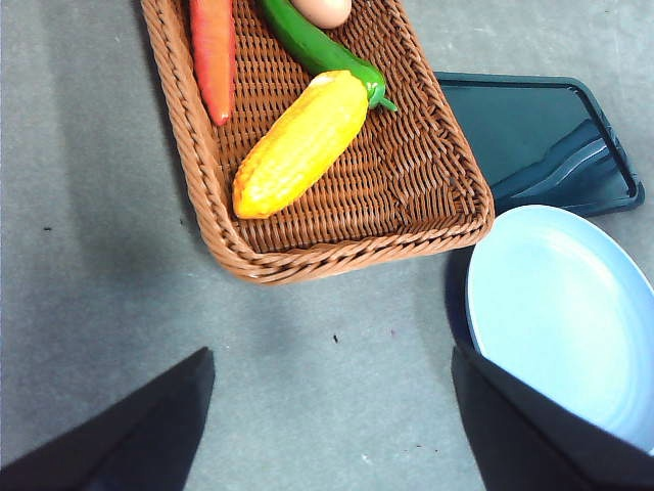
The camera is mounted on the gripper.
sideways alignment to the green pepper (centimetres; positive means right) ... -1.3
Euclidean distance to the carrot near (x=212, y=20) from fingertips (centimetres) ... 27.5
gap fingertips the corn (centimetres) ... 20.4
vertical error from the gripper axis to the green pepper, wrist view (centimetres; use signs: + is up) ... 8.4
the basket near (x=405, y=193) approach-axis distance ahead of gripper (centimetres) ... 23.9
the basket horizontal offset from tool tip (centimetres; use signs: + is right) ... 5.3
the green pepper depth along approach from the jaw tips (centimetres) ... 28.0
